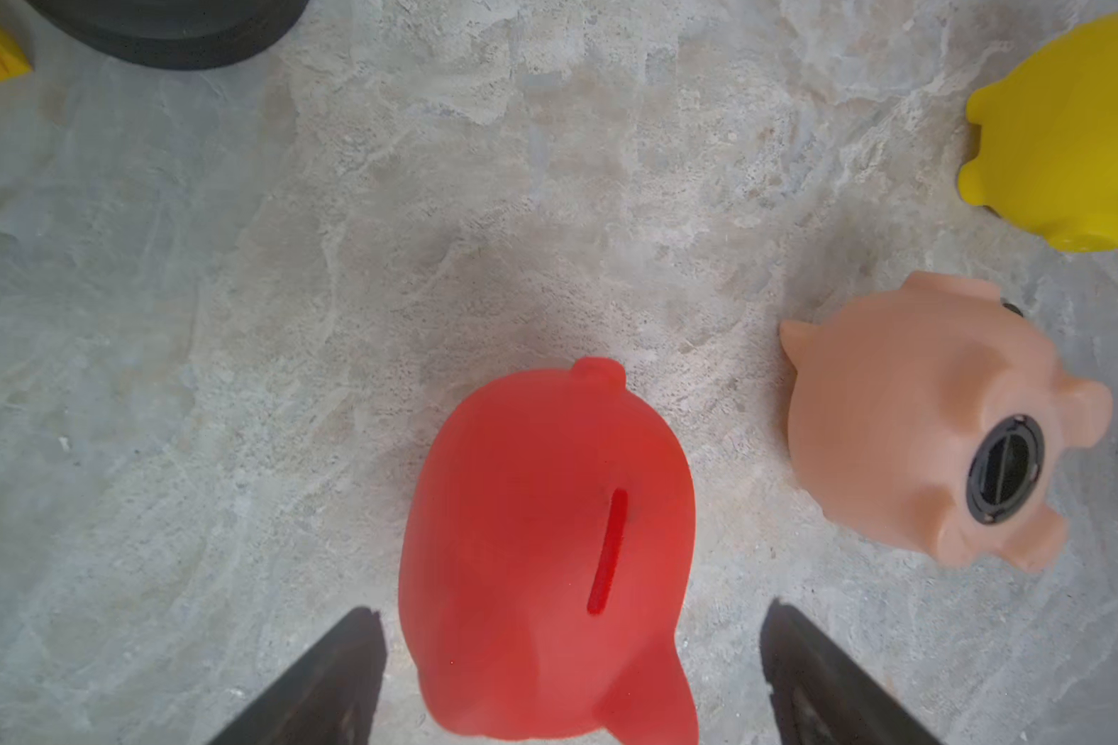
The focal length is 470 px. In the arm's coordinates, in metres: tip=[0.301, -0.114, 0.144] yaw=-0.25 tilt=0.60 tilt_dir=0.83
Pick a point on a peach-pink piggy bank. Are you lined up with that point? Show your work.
Peach-pink piggy bank: at (940, 408)
Spot straight below the gripper: (540, 563)
Error right in the image ≈ 0.157 m
Error up in the image ≈ 0.035 m
Image right, in the arm's axes = (cos(yaw), sin(yaw)) = (cos(-0.25), sin(-0.25)) = (0.969, -0.247)
Image up, in the arm's axes = (-sin(yaw), cos(yaw)) = (0.247, 0.969)
Move = error right × image right + error up × image up = 0.157 × (0.969, -0.247) + 0.035 × (0.247, 0.969) = (0.161, -0.005) m
Goal = tip + move = (0.301, -0.114) + (0.161, -0.005) = (0.462, -0.119) m
Length of the move = √(0.161² + (-0.005)²) = 0.161 m
Lined up (within 0.02 m)? 0.161 ≥ 0.02, so no
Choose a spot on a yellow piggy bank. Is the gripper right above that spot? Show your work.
Yellow piggy bank: at (1115, 124)
Spot straight below the gripper: (540, 563)
Error right in the image ≈ 0.299 m
Error up in the image ≈ 0.165 m
Image right, in the arm's axes = (cos(yaw), sin(yaw)) = (cos(-0.25), sin(-0.25)) = (0.969, -0.247)
Image up, in the arm's axes = (-sin(yaw), cos(yaw)) = (0.247, 0.969)
Move = error right × image right + error up × image up = 0.299 × (0.969, -0.247) + 0.165 × (0.247, 0.969) = (0.330, 0.086) m
Goal = tip + move = (0.301, -0.114) + (0.330, 0.086) = (0.631, -0.028) m
Length of the move = √(0.330² + 0.086²) = 0.341 m
Lined up (within 0.02 m)? 0.341 ≥ 0.02, so no
